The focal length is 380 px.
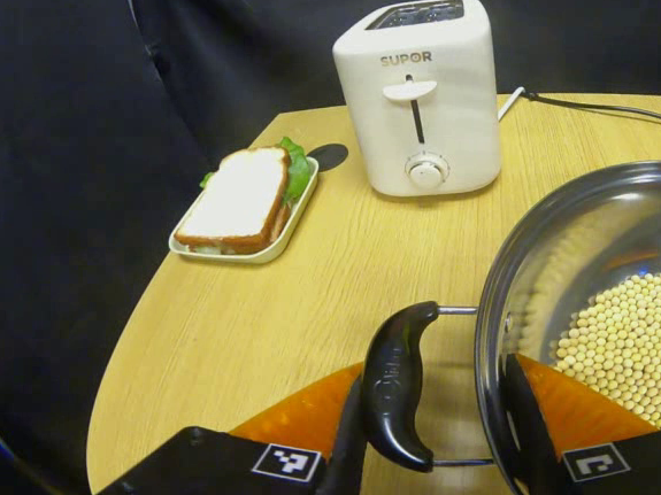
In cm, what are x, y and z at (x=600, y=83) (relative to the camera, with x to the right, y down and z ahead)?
(39.1, -28.4, 38.9)

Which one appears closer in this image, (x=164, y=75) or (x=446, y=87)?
(x=446, y=87)

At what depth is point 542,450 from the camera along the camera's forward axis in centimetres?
7.1

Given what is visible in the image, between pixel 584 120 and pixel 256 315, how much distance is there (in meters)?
0.38

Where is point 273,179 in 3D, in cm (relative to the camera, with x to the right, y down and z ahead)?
(-5.2, -6.4, 31.1)

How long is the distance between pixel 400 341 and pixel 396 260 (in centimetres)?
13.3

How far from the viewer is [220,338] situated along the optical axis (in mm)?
260

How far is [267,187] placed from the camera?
1.008 ft

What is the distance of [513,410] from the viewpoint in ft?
0.33

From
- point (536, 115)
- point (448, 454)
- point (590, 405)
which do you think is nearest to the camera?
point (590, 405)

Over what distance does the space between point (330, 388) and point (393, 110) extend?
0.20 meters

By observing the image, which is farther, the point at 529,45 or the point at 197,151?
the point at 197,151

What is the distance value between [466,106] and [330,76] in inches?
13.73

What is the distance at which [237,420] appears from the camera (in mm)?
210

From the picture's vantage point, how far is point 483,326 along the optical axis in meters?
0.12

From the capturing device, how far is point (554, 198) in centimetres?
14.9

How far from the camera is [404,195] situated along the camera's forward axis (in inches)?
11.35

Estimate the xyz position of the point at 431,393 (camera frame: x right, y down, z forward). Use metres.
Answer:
(0.049, 0.093, 0.185)

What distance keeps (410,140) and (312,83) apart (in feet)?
1.13

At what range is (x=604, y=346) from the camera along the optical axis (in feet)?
0.47

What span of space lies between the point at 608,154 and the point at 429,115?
0.19 m

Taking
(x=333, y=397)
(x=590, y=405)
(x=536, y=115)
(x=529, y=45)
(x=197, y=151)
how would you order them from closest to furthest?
1. (x=590, y=405)
2. (x=333, y=397)
3. (x=536, y=115)
4. (x=529, y=45)
5. (x=197, y=151)

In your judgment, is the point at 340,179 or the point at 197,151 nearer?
the point at 340,179
